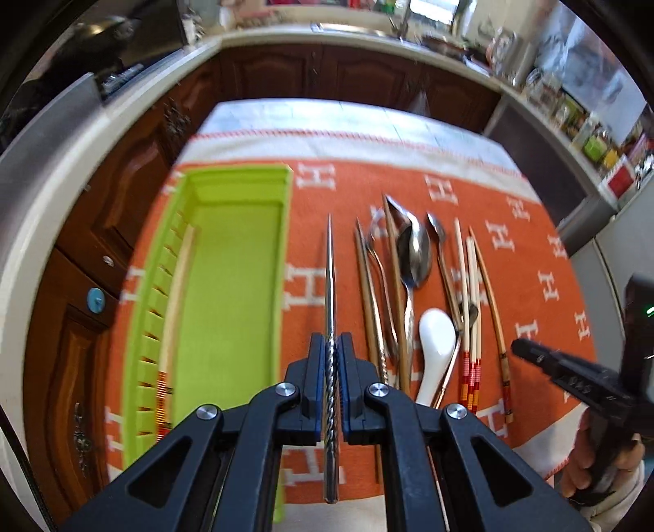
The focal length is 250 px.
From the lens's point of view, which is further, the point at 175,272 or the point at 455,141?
the point at 455,141

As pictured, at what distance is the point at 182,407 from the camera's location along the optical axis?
0.162 metres

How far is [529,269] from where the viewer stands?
27.2 centimetres

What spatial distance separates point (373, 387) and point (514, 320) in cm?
25.8

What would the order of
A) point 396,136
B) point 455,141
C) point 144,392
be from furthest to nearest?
point 455,141 > point 396,136 > point 144,392

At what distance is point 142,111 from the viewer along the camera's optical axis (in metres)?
0.277

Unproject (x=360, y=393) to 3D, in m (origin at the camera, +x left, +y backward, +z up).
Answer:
(-0.011, -0.076, -0.038)

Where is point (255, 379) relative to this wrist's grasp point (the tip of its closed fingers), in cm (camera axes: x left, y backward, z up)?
(5.6, -5.3, -4.6)

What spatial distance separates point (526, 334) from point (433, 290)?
14.4 centimetres

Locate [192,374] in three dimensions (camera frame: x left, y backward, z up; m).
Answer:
(0.110, -0.177, -0.080)

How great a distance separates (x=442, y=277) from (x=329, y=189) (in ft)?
0.538

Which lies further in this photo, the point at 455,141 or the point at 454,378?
the point at 455,141

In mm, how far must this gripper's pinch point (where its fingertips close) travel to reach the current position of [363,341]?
87

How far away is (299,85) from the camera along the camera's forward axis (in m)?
0.706

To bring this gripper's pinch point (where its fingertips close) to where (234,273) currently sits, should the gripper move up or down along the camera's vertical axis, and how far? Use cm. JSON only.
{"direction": "up", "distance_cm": 3.9}

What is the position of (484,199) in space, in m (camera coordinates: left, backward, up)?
(-0.248, -0.324, 0.123)

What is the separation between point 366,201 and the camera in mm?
284

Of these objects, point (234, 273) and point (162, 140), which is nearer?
point (234, 273)

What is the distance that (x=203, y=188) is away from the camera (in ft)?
0.786

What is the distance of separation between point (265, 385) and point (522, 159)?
1031 mm

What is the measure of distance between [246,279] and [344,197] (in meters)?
0.148

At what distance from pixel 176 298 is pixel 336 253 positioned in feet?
0.520

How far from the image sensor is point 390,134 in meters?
0.376

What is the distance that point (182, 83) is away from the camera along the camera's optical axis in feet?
1.304

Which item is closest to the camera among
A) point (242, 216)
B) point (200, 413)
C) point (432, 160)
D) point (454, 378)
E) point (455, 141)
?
point (200, 413)

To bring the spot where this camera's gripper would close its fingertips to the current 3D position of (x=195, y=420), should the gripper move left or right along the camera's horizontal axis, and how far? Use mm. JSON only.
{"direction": "left", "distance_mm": 38}

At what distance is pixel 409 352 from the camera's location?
0.662 feet
